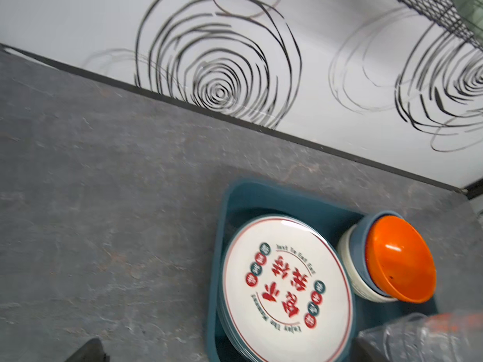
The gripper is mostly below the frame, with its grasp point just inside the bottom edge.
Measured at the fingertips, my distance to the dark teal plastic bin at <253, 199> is 31 cm.
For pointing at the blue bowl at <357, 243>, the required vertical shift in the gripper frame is down.
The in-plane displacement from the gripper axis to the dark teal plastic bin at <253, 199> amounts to 4 cm right and 9 cm down.
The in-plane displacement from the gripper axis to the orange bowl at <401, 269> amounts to 27 cm right and 18 cm down.
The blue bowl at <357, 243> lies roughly 34 cm from the fingertips.
